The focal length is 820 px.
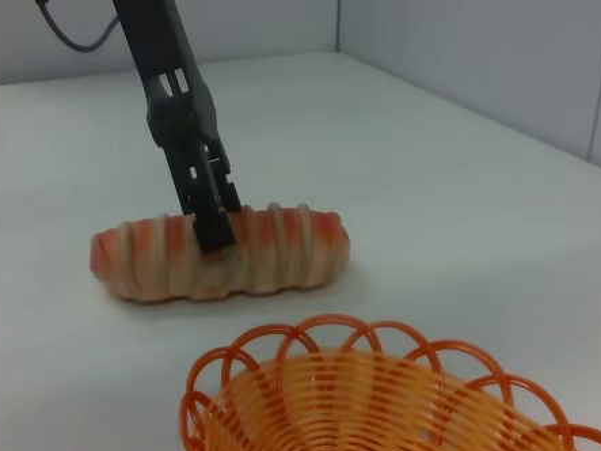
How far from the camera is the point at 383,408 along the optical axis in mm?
334

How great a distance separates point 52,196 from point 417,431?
36.2 centimetres

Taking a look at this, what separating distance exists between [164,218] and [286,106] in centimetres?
36.8

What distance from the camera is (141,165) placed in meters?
0.65

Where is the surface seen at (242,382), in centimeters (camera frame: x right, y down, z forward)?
(-2.3, 6.3, 32.9)

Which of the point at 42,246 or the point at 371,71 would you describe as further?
the point at 371,71

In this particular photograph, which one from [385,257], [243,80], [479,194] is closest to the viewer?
[385,257]

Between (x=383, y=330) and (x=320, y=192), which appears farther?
(x=320, y=192)

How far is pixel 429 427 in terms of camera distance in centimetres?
32.4

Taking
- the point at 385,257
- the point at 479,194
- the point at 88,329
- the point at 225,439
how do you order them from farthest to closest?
1. the point at 479,194
2. the point at 385,257
3. the point at 88,329
4. the point at 225,439

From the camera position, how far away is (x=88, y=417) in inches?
14.31

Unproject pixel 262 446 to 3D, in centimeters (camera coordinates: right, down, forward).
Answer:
(-1.5, 8.6, 32.1)

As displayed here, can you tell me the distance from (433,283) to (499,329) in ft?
0.19

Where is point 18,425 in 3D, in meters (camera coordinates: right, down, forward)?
(-0.123, 0.087, 0.358)

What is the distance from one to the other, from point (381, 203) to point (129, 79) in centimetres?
41.4

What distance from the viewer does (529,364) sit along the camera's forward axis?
406 millimetres

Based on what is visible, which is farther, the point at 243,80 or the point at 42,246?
the point at 243,80

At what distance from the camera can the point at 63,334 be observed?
0.42 metres

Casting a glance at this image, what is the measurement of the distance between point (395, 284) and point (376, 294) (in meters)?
0.02

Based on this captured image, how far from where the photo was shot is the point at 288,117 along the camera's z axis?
76.6cm

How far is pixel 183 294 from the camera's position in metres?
0.45

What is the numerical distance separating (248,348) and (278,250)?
6.2 cm

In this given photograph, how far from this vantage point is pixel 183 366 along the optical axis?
401mm
